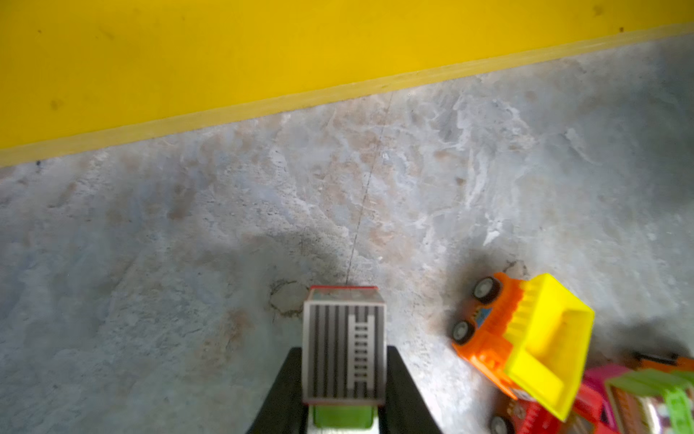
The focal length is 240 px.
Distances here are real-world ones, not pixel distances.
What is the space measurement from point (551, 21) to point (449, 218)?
127 mm

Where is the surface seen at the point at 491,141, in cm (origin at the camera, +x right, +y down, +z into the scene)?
(8.5, -4.2, 13.9)

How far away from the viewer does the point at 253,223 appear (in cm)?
12.1

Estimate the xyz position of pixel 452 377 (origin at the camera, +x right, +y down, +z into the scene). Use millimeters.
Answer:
(54, 72, 119)

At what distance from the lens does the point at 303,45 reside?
128mm

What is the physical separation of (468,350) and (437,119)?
0.111 m

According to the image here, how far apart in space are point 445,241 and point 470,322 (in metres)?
0.038

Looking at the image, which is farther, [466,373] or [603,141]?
[603,141]

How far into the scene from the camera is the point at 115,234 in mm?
114

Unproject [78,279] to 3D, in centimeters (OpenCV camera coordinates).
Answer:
(-12.0, 2.5, 11.0)

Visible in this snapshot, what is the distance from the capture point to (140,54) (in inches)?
4.65

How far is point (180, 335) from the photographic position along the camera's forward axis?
111 mm

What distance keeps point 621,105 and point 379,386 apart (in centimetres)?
21.3

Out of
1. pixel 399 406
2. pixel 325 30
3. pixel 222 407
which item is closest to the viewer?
pixel 399 406

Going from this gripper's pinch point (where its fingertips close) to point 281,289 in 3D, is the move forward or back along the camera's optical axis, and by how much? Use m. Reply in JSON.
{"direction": "forward", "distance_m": 0.022}

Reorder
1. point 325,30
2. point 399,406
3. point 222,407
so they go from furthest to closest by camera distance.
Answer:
1. point 325,30
2. point 222,407
3. point 399,406

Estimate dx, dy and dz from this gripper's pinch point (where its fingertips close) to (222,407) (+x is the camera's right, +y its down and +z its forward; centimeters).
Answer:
(-5.4, 2.8, 1.4)

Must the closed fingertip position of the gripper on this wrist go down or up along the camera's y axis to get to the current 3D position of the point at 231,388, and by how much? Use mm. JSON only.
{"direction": "down", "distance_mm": 21}

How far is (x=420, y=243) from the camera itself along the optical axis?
0.127 m

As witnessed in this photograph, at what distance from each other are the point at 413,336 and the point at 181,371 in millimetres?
108

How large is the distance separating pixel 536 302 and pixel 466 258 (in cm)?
3.6

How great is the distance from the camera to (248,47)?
125mm

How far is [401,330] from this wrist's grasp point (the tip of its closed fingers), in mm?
38

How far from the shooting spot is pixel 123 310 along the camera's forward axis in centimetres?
11.0

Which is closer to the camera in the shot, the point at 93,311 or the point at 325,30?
the point at 93,311

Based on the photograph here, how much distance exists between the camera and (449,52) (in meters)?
0.133
